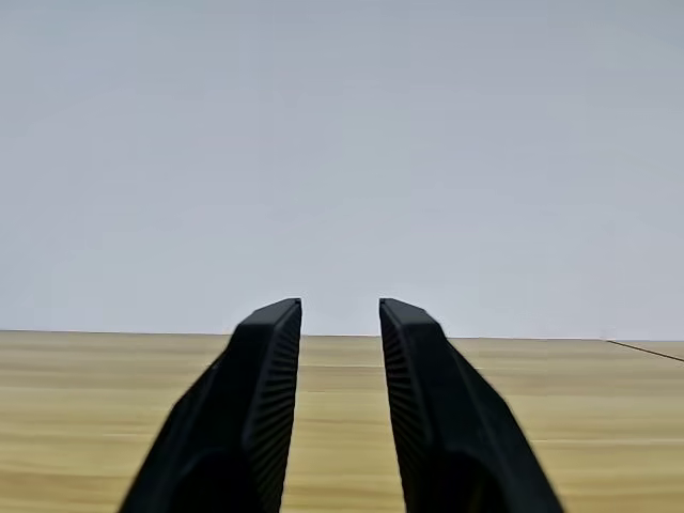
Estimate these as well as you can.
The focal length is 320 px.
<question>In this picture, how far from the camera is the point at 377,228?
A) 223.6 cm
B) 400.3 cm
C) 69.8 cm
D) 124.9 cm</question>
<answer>C</answer>
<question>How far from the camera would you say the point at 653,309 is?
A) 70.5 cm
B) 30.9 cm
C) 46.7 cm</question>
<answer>A</answer>
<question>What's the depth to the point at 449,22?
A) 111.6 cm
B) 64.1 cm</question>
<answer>B</answer>
